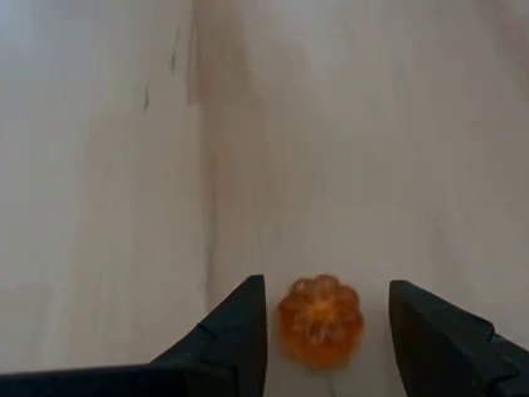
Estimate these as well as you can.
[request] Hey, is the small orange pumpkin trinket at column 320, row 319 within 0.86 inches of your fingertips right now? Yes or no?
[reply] yes
